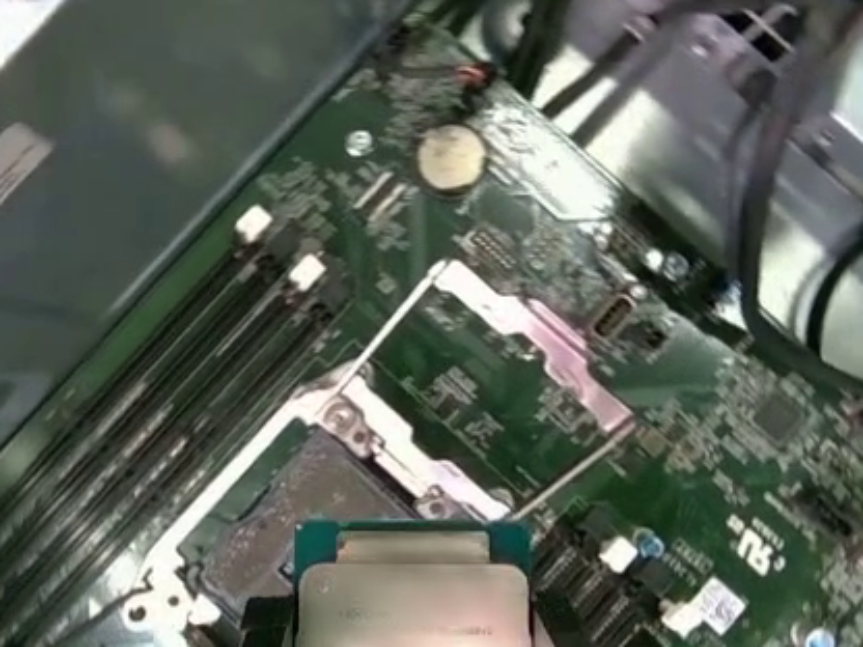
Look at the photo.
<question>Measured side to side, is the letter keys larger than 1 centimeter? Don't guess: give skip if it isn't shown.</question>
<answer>skip</answer>
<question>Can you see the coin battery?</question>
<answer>Yep.</answer>
